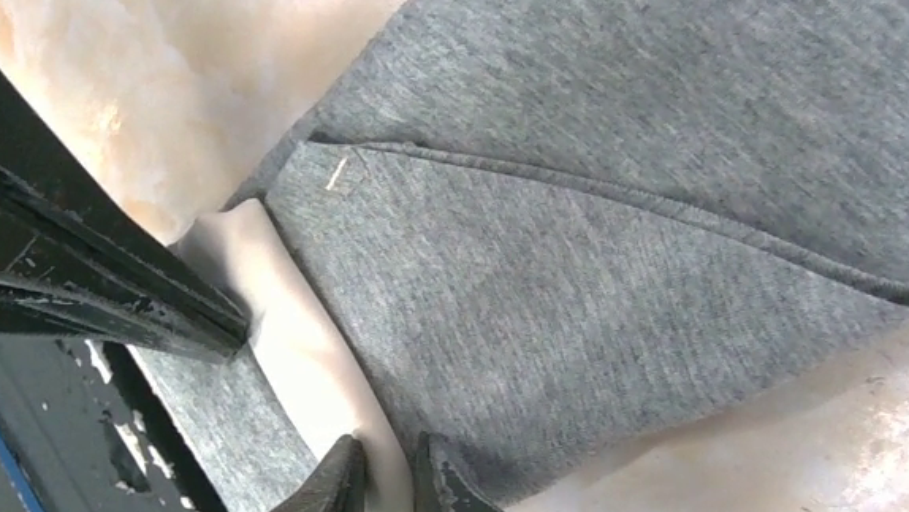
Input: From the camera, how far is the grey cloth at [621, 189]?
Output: Its depth is about 11.9 cm.
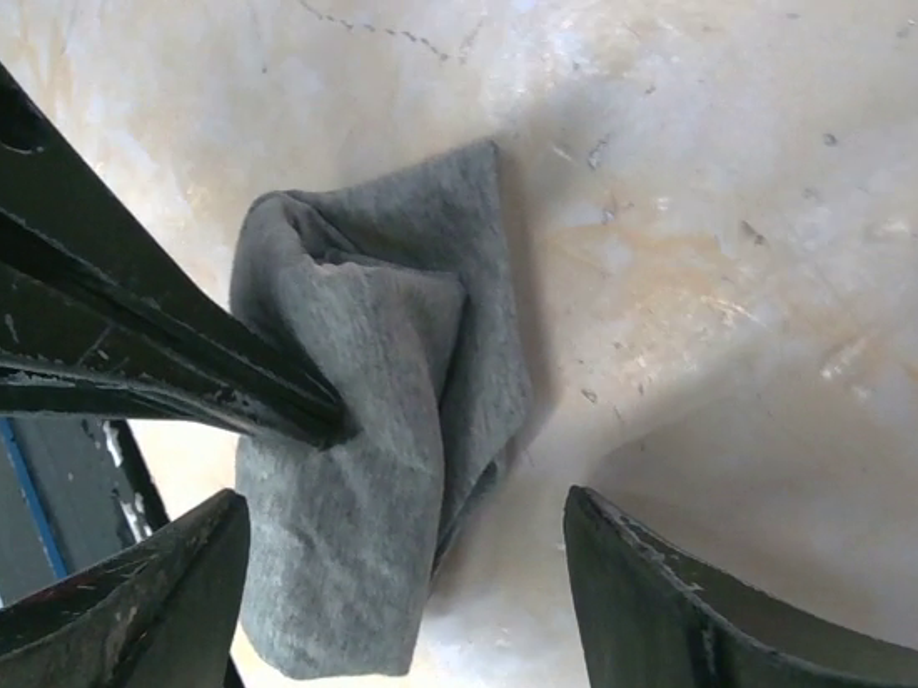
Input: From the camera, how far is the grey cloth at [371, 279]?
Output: Its depth is about 13.2 cm.
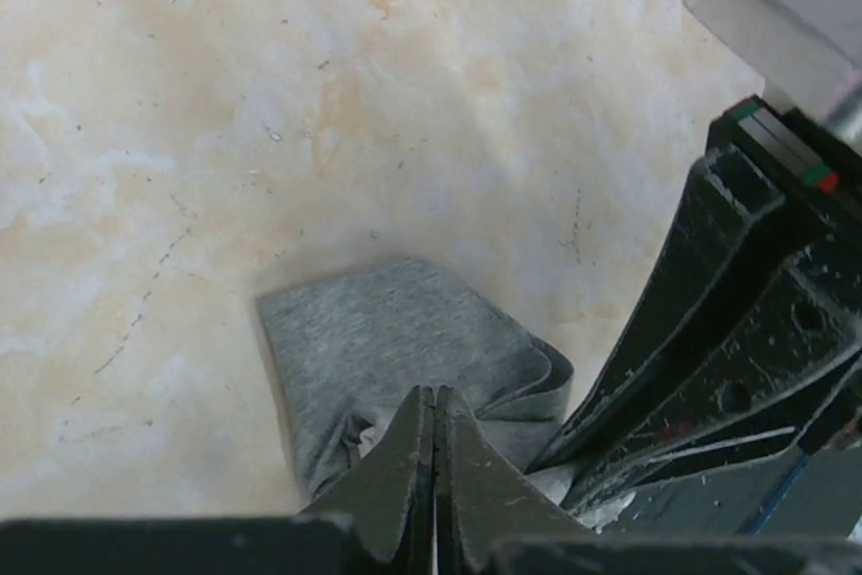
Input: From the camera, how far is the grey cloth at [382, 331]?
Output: Its depth is about 22.5 cm.
